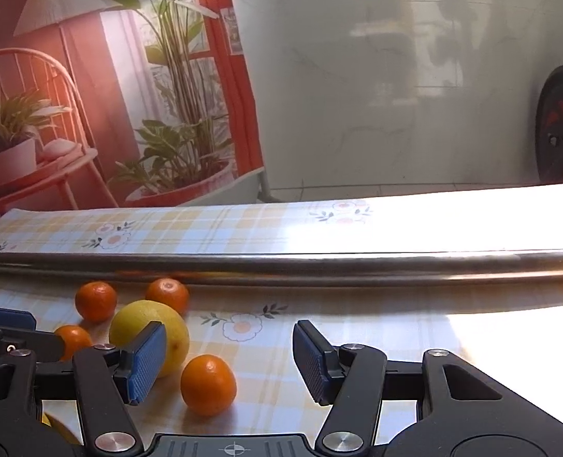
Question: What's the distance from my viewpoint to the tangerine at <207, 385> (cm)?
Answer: 21.6 centimetres

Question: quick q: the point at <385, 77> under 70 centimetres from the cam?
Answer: no

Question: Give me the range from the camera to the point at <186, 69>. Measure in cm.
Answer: 97.4 centimetres

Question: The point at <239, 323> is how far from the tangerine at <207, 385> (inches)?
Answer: 3.2 inches

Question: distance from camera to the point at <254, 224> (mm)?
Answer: 418 millimetres

